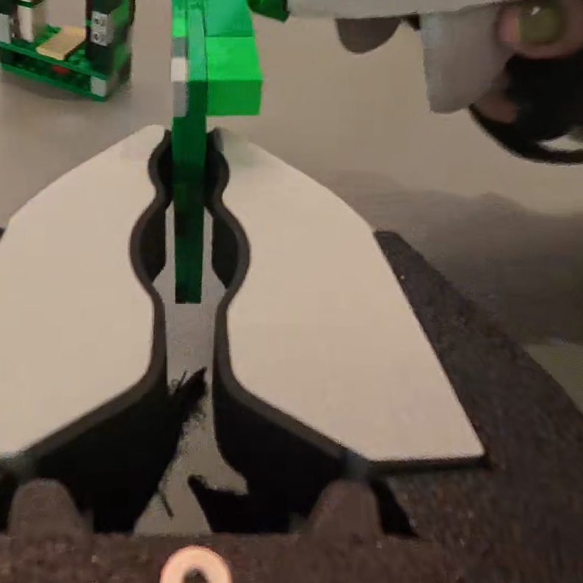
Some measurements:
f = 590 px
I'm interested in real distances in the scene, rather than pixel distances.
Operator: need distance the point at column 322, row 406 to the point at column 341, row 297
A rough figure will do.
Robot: 2 cm
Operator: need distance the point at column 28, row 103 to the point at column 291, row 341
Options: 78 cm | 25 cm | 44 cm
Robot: 25 cm
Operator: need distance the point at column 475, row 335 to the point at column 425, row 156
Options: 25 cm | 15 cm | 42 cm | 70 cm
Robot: 25 cm
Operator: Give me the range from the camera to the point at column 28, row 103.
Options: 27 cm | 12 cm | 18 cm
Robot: 27 cm
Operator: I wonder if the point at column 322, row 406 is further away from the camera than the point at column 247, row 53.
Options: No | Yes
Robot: No
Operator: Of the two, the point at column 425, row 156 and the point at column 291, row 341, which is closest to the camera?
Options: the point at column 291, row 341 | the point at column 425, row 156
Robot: the point at column 291, row 341
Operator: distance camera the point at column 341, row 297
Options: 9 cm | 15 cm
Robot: 9 cm
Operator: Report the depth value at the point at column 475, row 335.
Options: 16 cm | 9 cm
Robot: 9 cm
